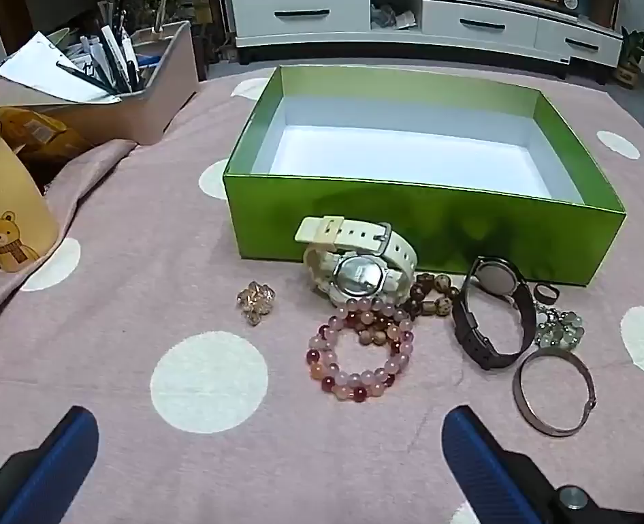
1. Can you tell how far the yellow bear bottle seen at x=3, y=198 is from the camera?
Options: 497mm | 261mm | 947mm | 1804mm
261mm
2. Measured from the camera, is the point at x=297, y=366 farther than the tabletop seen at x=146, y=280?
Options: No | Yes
No
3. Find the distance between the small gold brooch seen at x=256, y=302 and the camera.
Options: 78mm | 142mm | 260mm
260mm
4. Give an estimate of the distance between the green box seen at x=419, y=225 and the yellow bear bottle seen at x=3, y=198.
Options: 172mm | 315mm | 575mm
315mm
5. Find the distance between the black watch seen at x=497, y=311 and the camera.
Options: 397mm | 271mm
271mm
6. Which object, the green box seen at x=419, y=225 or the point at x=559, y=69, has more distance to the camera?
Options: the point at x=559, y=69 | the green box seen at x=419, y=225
the point at x=559, y=69
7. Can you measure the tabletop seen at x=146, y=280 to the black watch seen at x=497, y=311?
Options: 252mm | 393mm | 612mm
252mm
